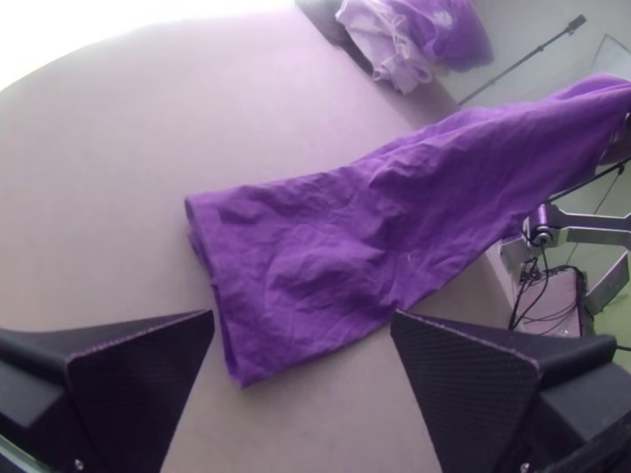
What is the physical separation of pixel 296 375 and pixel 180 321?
0.205 meters

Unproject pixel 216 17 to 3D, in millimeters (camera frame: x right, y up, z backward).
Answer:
(-145, 331, -350)

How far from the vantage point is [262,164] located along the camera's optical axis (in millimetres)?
309

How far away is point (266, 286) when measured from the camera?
0.828 ft

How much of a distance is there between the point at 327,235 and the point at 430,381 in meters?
0.229

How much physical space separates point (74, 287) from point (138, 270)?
0.192 feet

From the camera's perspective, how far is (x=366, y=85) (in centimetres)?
46.8

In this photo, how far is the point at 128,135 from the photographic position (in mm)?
241

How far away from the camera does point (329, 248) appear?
29.3 cm

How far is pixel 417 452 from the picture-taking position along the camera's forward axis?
0.959 ft

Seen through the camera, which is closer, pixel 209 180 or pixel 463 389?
pixel 463 389

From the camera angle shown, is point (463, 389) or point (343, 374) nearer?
point (463, 389)

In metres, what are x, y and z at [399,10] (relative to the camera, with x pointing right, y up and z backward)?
(0.147, 0.386, -0.395)

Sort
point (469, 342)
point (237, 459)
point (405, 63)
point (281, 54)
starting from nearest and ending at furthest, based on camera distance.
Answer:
point (469, 342), point (237, 459), point (281, 54), point (405, 63)

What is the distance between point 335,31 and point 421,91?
0.230m

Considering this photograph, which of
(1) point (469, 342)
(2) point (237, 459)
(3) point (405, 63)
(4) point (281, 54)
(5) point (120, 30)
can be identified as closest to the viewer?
(1) point (469, 342)

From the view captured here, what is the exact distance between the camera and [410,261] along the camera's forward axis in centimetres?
34.1

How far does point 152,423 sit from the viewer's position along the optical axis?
0.196 feet

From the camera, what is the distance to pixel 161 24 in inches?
11.76

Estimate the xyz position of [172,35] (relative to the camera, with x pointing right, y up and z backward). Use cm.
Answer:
(-18.5, 26.9, -30.2)

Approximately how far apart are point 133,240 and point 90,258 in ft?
0.137

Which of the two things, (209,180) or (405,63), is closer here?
(209,180)

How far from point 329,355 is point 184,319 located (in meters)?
0.223
